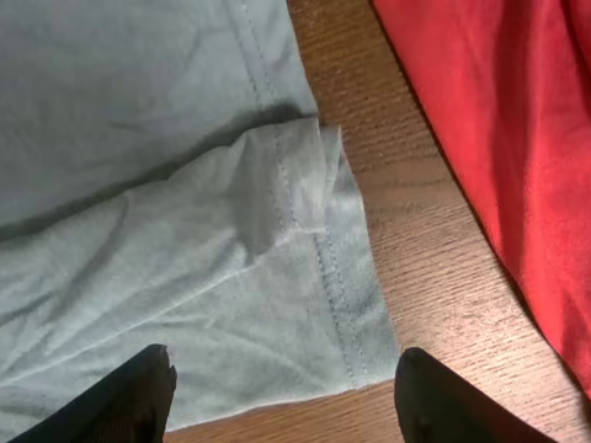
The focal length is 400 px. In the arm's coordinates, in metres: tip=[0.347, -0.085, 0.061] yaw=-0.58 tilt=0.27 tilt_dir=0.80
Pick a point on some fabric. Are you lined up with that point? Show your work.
Fabric: at (546, 78)
Going straight down, the gripper lands at: (275, 280)
Gap right in the image ≈ 0.095 m
Gap up in the image ≈ 0.077 m
Image right, in the arm's axes = (cos(yaw), sin(yaw)) = (cos(-0.58), sin(-0.58)) = (0.836, -0.548)
Image up, in the arm's axes = (-sin(yaw), cos(yaw)) = (0.548, 0.836)
Move = gap right × image right + gap up × image up = 0.095 × (0.836, -0.548) + 0.077 × (0.548, 0.836) = (0.122, 0.012) m
Target = tip + move = (0.347, -0.085) + (0.122, 0.012) = (0.469, -0.073) m
Distance to move = √(0.122² + 0.012²) = 0.123 m
Lined up (within 0.02 m)? 0.123 ≥ 0.02, so no
